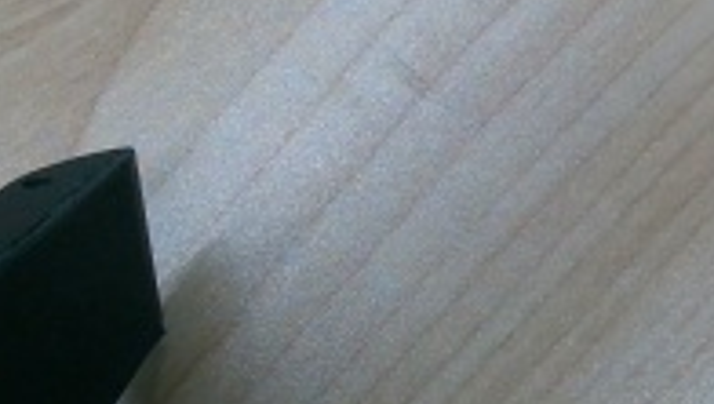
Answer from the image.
how far is the spot at <489, 358> from the spot at <216, 205> in real life
Reply in plain English.
Around 40mm.
Judging from the image, how far is the spot at <668, 136> from the spot at <591, 103>? Reply in plain English.
Approximately 11mm.
Tell me the distance between the camera and the spot at <216, 205>. Reply in plain English.
The camera is 106mm from the spot at <216, 205>.
What depth does the camera see the spot at <489, 358> at? Reply in plain English.
Roughly 94mm from the viewpoint.
please estimate depth for the spot at <511, 383>
Reply in plain English.
Around 92mm.
What's the depth to the spot at <668, 136>? Reply in plain English.
Around 101mm.
distance from camera to the spot at <209, 140>? Reply in plain English.
Its depth is about 110mm.
